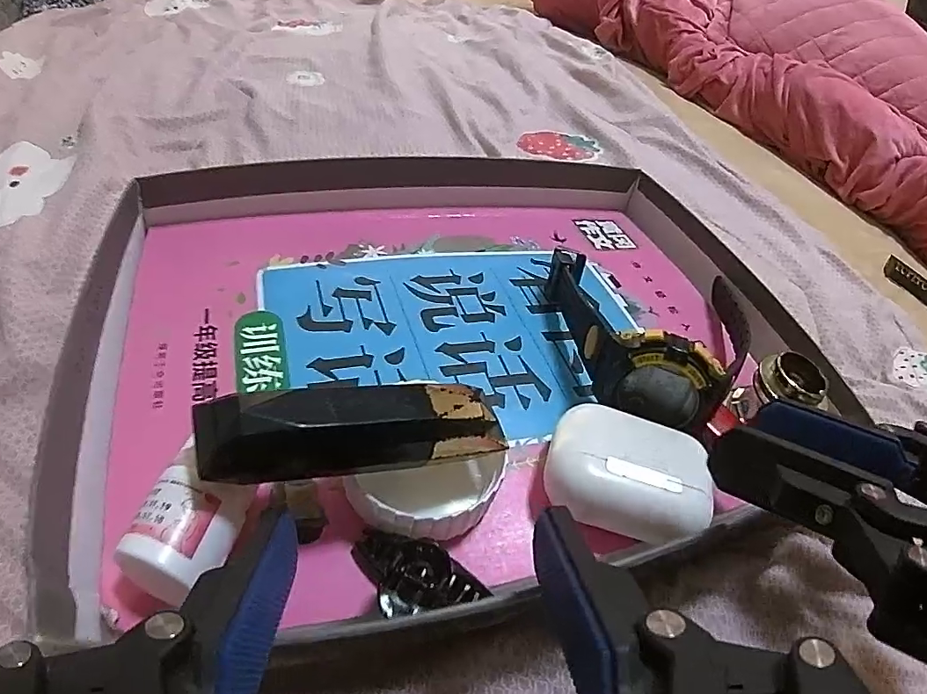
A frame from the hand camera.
[request] Which is true of the shallow grey cardboard box lid at 143,199 compared with the white ribbed round jar lid at 425,489: it is farther from the camera, or it is closer to the camera?
[reply] farther
[request] Reply with right or left: which side of the shallow grey cardboard box lid at 143,199 is the white ribbed round jar lid at 425,489 on in the image?
[reply] right
[request] The shallow grey cardboard box lid at 143,199 stays put while the pink label is moved to it. Is that move closer to the camera or farther from the camera?
[reply] farther
